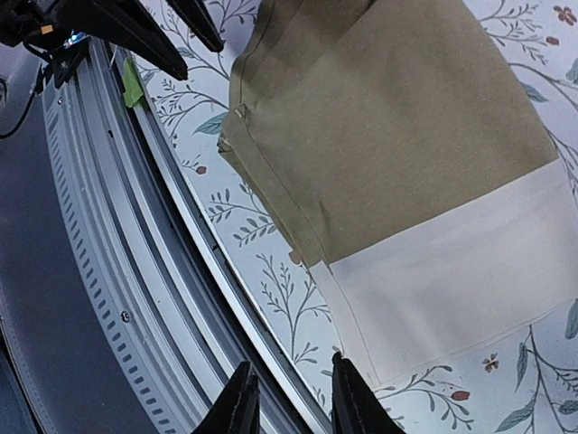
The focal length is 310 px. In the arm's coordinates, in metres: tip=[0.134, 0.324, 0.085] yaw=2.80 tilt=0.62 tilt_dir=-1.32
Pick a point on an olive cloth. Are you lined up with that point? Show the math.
Olive cloth: at (380, 121)
Spot straight below the gripper: (344, 316)
Error right in the image ≈ 0.025 m
Error up in the image ≈ 0.103 m
Image right, in the arm's axes = (cos(yaw), sin(yaw)) = (cos(2.80), sin(2.80)) = (-0.942, 0.335)
Image up, in the arm's axes = (-sin(yaw), cos(yaw)) = (-0.335, -0.942)
Move = error right × image right + error up × image up = 0.025 × (-0.942, 0.335) + 0.103 × (-0.335, -0.942) = (-0.058, -0.089) m
Goal = tip + move = (0.134, 0.324) + (-0.058, -0.089) = (0.076, 0.235) m
Length of the move = √((-0.058)² + (-0.089)²) = 0.106 m
Lined up (within 0.02 m)? 0.106 ≥ 0.02, so no
